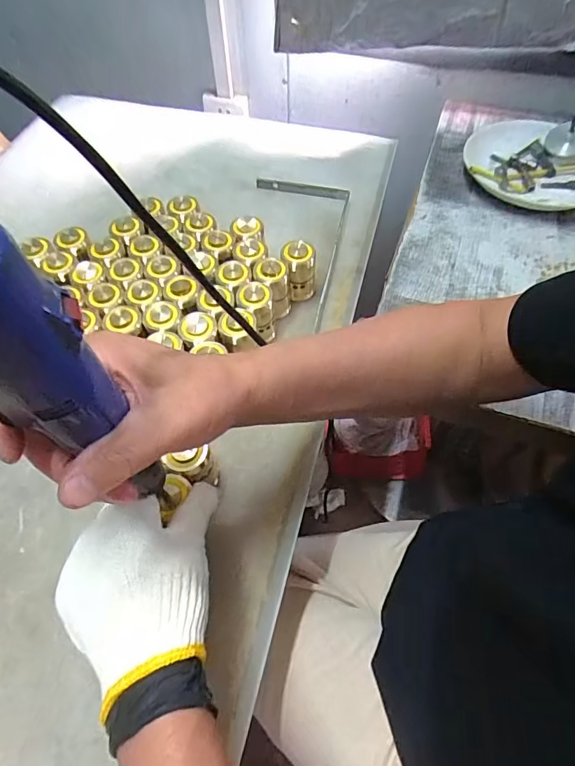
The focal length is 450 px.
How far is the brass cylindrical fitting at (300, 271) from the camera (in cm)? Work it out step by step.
Endpoints: (292, 240), (307, 300)
Physical size ≈ 7.1 cm
Size in pixels = √((307 - 292)² + (300 - 240)²) = 62 px
Distance = focal length × physical size / size in pixels = 450 × 7.1 / 62 = 51.5 cm
